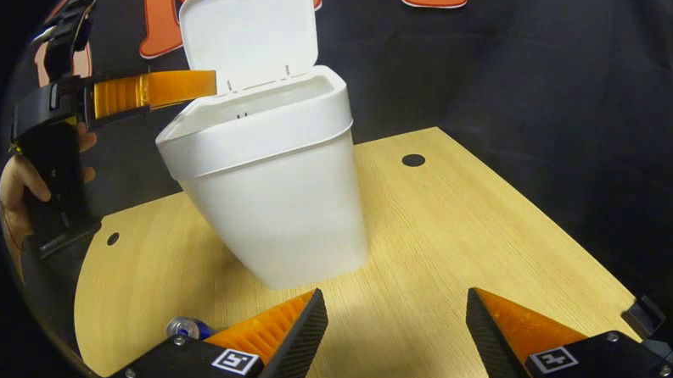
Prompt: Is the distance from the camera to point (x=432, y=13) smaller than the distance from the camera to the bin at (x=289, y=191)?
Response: no

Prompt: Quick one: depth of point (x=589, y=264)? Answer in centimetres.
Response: Roughly 27.7 centimetres from the viewpoint.

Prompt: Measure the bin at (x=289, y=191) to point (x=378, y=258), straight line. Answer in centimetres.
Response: It comes to 20.8 centimetres.

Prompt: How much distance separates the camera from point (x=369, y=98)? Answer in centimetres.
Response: Its depth is about 56.7 centimetres.

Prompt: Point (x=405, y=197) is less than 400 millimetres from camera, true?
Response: no

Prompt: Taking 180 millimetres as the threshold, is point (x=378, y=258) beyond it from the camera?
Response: yes

